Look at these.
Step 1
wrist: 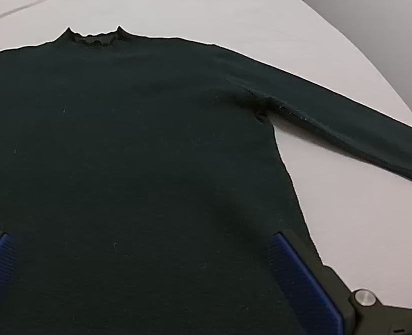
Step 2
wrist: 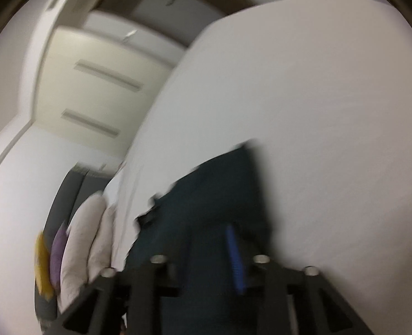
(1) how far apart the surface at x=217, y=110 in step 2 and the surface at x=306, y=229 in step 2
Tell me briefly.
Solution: roughly 0.214 metres
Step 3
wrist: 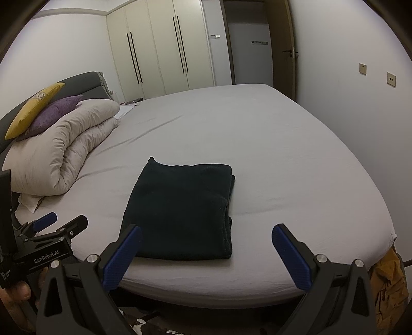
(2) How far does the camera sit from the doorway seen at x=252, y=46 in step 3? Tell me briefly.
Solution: Approximately 2.544 metres.
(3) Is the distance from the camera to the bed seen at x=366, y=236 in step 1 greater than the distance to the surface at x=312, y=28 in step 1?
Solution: No
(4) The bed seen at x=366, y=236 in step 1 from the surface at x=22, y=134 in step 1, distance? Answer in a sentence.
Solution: I'd say 0.400 metres.
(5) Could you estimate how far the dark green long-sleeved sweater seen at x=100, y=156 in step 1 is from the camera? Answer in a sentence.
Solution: The depth is 0.306 metres.
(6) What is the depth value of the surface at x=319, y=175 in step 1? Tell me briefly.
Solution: Looks like 0.336 metres.
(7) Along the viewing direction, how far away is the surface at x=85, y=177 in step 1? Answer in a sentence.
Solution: It's 0.285 metres away.
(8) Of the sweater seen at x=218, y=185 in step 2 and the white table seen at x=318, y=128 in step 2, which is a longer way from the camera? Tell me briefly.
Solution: Farther: the sweater
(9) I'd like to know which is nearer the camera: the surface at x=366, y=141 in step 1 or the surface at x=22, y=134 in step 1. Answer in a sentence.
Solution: The closer one is the surface at x=22, y=134 in step 1.
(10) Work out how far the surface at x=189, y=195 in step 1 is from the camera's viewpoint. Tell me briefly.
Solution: 0.289 metres or so.
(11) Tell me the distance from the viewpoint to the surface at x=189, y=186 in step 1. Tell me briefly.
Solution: Estimated at 0.296 metres.
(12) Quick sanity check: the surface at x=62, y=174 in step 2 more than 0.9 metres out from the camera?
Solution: Yes
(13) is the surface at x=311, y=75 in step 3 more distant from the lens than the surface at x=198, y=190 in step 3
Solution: Yes
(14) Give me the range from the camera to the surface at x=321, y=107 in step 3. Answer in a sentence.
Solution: It's about 1.494 metres away.
